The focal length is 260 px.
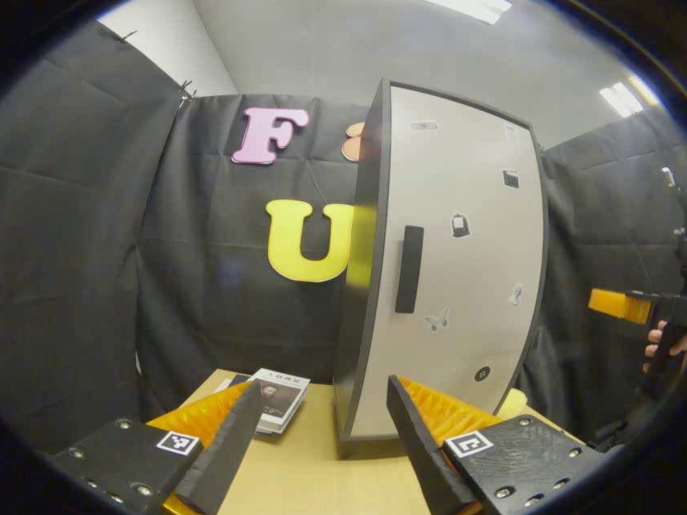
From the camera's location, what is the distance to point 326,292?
0.96 metres

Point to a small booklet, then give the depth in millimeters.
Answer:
(276, 391), 678 millimeters

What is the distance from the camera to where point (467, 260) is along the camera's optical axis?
44.1cm

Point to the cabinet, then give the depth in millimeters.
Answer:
(447, 267), 439 millimeters

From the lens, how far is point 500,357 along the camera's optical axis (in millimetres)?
466

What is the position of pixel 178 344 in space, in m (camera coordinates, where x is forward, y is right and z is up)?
(0.854, -0.675, -0.408)

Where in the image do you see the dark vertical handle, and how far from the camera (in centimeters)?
[408,269], 41.6 centimeters

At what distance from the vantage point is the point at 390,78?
44.1 cm

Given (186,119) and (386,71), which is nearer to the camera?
(186,119)

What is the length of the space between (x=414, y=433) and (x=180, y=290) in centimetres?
105.2

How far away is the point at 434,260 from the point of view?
436mm

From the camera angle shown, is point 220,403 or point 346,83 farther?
point 346,83

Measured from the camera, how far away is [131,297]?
0.75 meters

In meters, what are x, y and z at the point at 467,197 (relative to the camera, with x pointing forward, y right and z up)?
(0.440, 0.238, 0.130)

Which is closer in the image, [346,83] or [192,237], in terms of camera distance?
[192,237]

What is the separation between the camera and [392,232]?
43.4cm

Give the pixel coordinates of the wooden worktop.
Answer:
(311, 493)

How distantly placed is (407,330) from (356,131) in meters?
1.05

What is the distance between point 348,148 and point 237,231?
640mm

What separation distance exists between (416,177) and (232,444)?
47.7 centimetres

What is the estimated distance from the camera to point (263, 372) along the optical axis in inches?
31.00
